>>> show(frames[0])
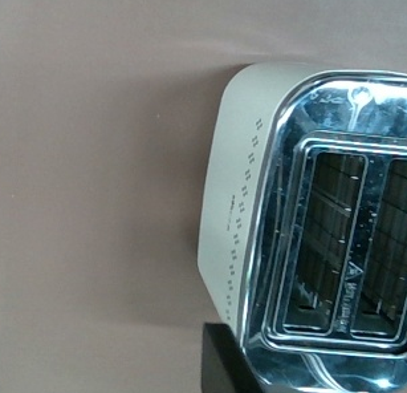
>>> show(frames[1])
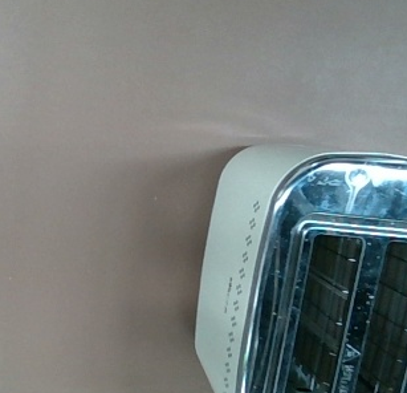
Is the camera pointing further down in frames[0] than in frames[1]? yes
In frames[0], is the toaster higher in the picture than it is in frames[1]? yes
